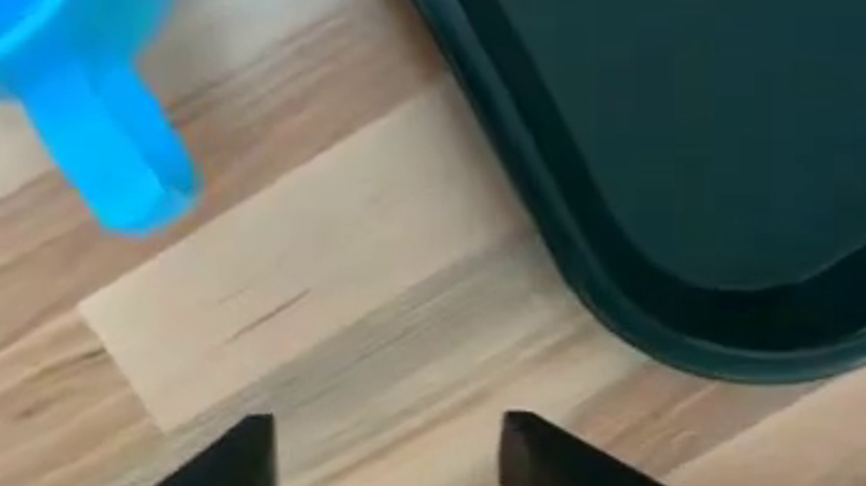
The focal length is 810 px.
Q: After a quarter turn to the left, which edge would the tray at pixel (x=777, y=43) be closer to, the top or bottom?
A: top
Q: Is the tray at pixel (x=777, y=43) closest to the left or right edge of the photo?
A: right
